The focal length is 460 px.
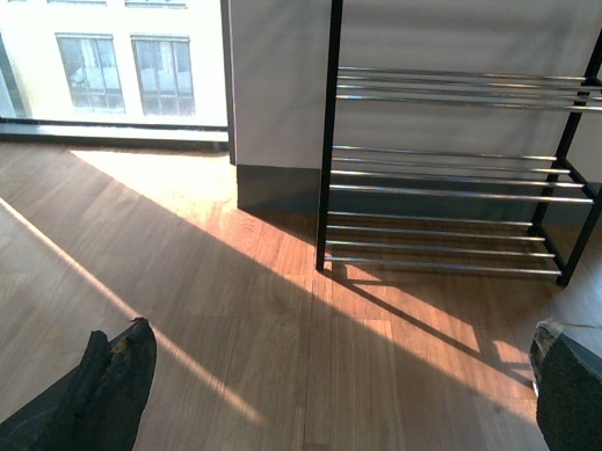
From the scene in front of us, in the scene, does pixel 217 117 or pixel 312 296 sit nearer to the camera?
pixel 312 296

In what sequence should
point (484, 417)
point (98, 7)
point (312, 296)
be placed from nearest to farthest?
1. point (484, 417)
2. point (312, 296)
3. point (98, 7)

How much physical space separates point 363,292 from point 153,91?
1.088 metres

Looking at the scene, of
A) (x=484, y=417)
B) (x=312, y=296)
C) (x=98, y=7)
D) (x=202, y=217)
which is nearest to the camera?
(x=484, y=417)

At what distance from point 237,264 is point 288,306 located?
0.537 ft

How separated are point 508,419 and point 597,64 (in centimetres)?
65.9

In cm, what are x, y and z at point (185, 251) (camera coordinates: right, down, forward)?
(-24.7, 5.5, 98.2)

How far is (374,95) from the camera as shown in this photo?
900mm

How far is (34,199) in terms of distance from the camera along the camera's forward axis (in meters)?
1.200

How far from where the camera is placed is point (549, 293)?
0.871 m

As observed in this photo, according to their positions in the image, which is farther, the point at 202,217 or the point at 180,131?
the point at 180,131

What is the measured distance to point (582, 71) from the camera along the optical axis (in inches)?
34.66

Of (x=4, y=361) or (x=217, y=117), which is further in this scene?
(x=217, y=117)

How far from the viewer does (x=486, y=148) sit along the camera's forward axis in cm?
101.9

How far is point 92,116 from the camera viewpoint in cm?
161.3

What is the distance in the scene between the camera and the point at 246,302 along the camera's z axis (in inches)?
33.19

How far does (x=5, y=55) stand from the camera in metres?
1.530

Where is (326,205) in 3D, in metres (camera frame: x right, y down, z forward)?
(0.049, -0.038, 0.903)

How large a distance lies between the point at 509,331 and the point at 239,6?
2.501ft

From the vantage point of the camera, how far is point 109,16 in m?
1.457

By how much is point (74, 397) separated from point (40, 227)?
1.147m

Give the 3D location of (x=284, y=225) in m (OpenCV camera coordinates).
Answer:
(-0.038, 0.000, 1.080)

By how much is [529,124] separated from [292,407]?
0.755 metres
